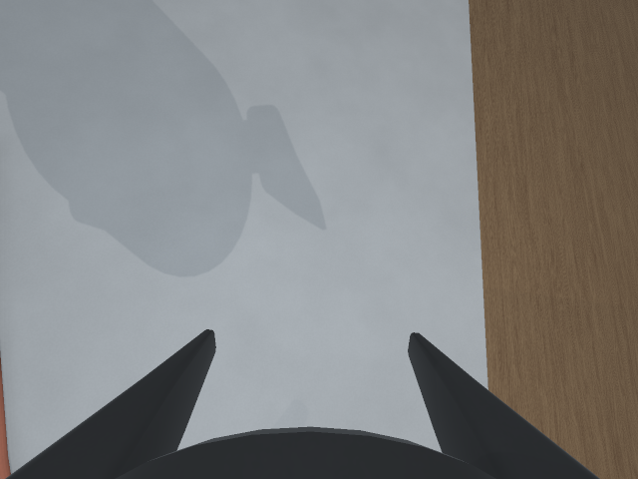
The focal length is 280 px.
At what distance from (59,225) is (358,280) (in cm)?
14.4

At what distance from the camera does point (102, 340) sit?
0.122m

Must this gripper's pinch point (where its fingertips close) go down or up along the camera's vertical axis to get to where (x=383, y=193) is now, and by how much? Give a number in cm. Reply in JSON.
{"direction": "up", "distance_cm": 6.3}

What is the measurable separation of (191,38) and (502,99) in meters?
1.827

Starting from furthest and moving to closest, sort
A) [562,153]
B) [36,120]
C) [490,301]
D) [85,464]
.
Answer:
[562,153]
[490,301]
[36,120]
[85,464]

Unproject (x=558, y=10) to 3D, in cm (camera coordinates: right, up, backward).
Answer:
(152.0, 145.0, -179.7)

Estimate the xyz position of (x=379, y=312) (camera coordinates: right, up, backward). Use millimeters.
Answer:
(31, -38, -148)

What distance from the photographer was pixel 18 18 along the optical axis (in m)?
0.150

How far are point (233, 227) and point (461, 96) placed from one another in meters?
0.176

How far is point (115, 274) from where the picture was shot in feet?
0.425

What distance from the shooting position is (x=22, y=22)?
15.0 centimetres

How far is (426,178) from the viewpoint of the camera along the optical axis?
0.174m

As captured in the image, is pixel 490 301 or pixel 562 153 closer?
pixel 490 301

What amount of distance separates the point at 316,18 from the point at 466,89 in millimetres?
113

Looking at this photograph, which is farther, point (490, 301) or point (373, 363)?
point (490, 301)

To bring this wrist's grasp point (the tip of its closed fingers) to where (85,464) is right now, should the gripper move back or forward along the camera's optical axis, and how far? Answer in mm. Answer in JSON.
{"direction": "back", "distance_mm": 52}

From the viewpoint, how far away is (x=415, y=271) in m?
0.157

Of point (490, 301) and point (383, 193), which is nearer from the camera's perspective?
point (383, 193)

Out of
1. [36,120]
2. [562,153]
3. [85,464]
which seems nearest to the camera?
[85,464]

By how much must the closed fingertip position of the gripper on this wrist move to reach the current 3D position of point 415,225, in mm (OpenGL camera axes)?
(58, 45, -63)

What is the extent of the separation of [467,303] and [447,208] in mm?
57

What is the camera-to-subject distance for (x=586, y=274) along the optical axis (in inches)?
52.71

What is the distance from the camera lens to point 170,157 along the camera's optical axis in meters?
0.147

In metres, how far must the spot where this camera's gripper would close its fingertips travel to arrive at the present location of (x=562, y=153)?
1.970

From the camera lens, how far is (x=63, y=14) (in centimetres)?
15.6

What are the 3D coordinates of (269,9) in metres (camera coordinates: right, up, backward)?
(-0.032, 0.148, -0.183)

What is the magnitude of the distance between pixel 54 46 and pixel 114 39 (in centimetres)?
2.9
